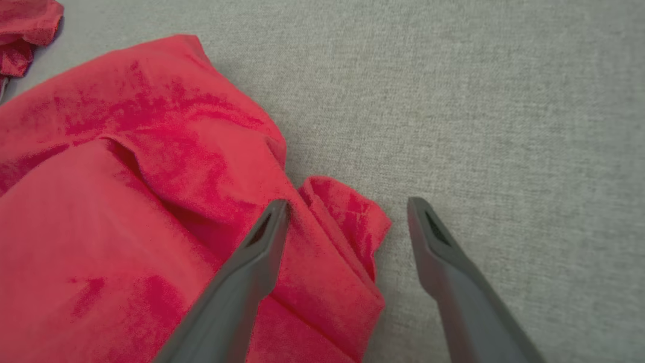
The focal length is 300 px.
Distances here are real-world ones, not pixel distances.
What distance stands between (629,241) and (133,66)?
22.0 cm

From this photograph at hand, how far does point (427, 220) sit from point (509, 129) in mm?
60

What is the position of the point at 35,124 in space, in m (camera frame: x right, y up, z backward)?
(-0.155, 0.031, -0.162)

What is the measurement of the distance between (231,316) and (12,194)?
167 mm

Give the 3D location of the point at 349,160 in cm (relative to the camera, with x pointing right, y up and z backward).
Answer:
(1.3, 1.0, -14.2)

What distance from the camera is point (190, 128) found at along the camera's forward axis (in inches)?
5.73

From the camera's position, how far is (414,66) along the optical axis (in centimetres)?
14.6

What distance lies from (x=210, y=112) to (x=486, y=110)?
0.126 metres

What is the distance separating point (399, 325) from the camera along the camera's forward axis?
11.3cm

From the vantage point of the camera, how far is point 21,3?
317mm

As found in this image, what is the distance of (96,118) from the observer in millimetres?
159

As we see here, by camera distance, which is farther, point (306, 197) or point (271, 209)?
point (306, 197)

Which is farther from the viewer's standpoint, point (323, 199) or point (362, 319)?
point (323, 199)

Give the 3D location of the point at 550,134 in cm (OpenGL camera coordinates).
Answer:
(9.1, 1.9, -11.4)

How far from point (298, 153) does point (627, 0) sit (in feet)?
0.543

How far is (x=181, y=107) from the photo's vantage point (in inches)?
5.90

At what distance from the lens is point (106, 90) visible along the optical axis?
0.154m

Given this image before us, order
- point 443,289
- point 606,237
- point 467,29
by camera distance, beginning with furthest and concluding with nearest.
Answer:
1. point 467,29
2. point 606,237
3. point 443,289

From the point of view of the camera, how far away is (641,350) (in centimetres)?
8.6

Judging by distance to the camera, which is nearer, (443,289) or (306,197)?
(443,289)

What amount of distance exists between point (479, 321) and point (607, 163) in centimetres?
9.0

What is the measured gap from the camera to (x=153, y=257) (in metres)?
0.120

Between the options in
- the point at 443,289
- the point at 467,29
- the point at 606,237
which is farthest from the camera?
the point at 467,29
